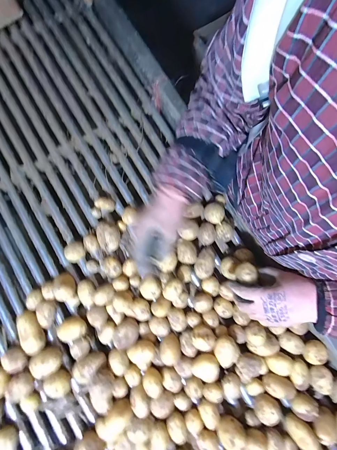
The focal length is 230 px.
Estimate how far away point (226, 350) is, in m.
0.402
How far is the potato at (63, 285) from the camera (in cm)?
45.1
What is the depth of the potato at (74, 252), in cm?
47.3
